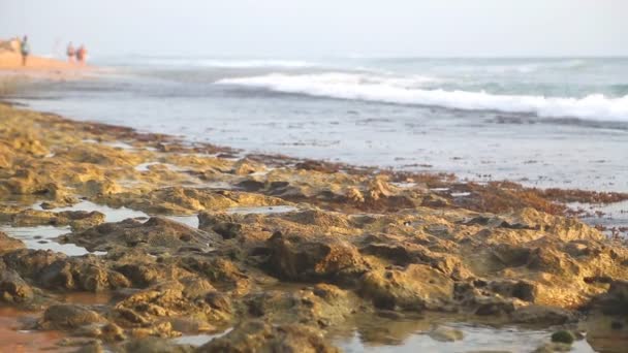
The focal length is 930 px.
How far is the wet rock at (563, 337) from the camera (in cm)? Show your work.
Endpoints: (551, 335), (575, 338)
Real size: about 15.5 cm
Apparent size = sqrt((575 - 551)^2 + (338 - 335)^2) = 24 px
Depth = focal length * real size / apparent size = 930 * 15.5 / 24 = 600.6 cm
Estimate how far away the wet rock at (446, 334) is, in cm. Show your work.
Endpoints: (428, 333), (463, 333)
Real size: about 22.6 cm
Apparent size = 463 - 428 = 35 px
Depth = focal length * real size / apparent size = 930 * 22.6 / 35 = 600.5 cm
